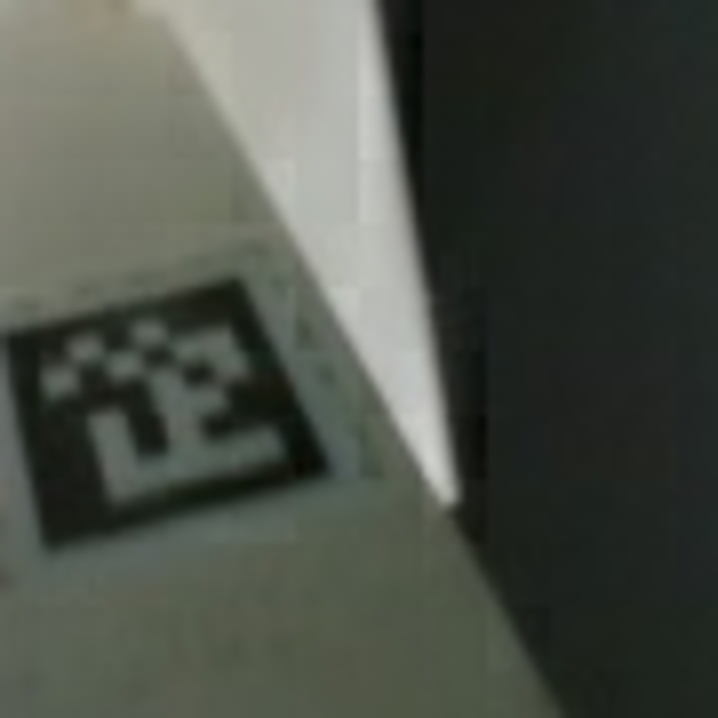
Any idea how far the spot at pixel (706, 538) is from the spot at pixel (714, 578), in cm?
0.5 cm

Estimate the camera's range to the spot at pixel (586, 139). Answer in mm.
192 mm

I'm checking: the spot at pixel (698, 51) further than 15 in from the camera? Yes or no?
No

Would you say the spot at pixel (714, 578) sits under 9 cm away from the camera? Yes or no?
No

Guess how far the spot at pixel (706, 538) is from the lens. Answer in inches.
8.6 in

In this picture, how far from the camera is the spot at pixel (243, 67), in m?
0.151 m

